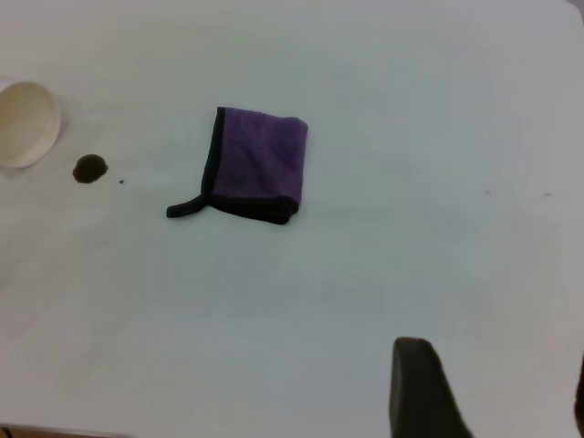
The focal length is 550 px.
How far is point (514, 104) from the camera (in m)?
0.60
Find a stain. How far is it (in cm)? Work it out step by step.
Location: (89, 169)
Opposite edges: (74, 177), (104, 159)
Apparent size = sqrt((104 - 74)^2 + (177 - 159)^2) = 35 px
Actual size ≈ 3.5 cm
Depth = focal length * actual size / apparent size = 550 * 3.5 / 35 = 55.0 cm
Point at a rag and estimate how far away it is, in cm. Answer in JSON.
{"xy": [256, 164], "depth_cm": 57.4}
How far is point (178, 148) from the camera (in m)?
0.59
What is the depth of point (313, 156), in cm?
58.5
